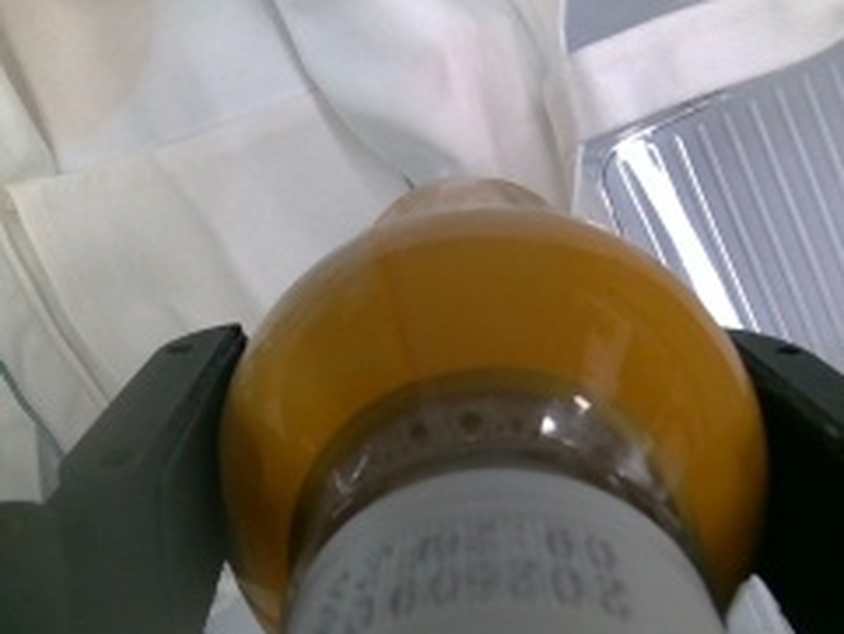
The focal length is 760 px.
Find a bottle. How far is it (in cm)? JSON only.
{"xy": [492, 429], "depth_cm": 6.9}
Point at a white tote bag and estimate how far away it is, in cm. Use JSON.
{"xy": [173, 89], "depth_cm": 30.1}
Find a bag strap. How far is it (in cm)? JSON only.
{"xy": [754, 29], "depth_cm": 19.9}
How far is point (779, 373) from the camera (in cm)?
8.7
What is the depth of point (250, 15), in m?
0.293
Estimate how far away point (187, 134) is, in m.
0.304
